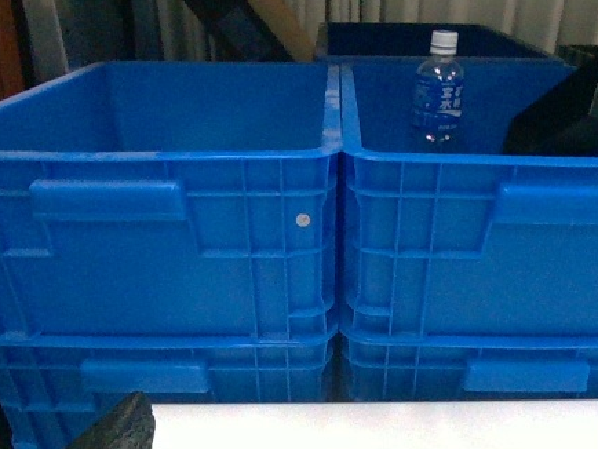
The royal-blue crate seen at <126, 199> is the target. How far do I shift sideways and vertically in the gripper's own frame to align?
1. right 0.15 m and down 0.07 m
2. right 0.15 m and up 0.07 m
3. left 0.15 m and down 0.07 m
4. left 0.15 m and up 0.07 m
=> 3
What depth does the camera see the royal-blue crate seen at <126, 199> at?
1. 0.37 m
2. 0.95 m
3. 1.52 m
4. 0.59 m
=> 1
